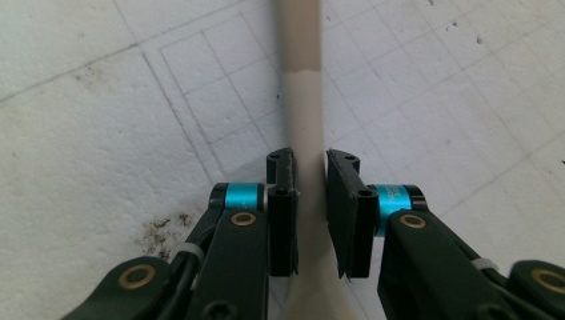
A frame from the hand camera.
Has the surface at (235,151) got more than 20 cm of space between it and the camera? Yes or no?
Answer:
no
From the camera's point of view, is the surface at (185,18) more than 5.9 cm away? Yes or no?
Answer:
yes
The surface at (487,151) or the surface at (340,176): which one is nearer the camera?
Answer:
The surface at (340,176) is the nearer one.
